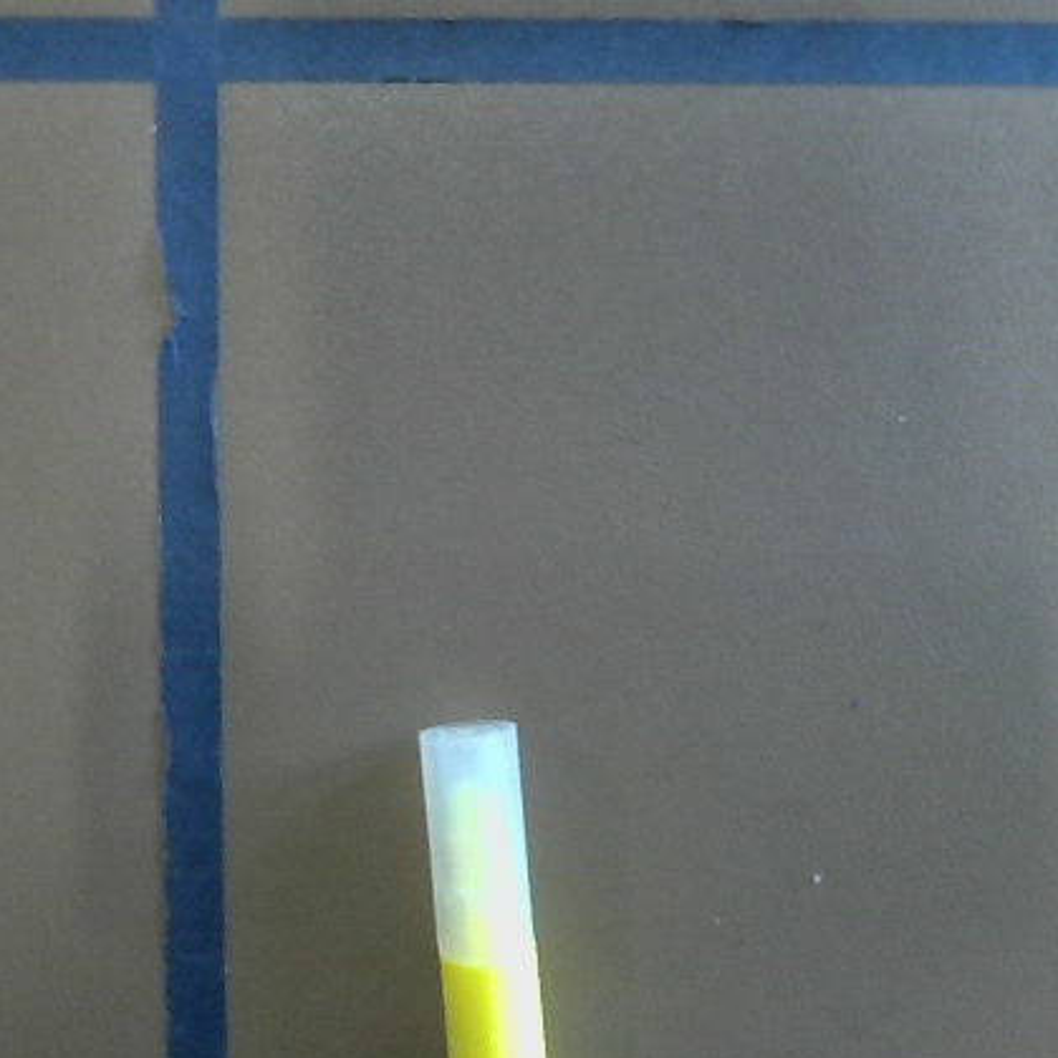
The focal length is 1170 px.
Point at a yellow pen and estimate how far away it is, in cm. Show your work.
Pixel: (496, 1013)
Edge pixels: (440, 973), (536, 964)
Size in pixels = √((536 − 440)² + (973 − 964)²) = 96 px
True size ≈ 1.5 cm
Distance = focal length × true size / size in pixels = 1170 × 1.5 / 96 = 18.3 cm
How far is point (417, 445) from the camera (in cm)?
19.0
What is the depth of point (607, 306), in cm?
19.0
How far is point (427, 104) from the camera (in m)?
0.188
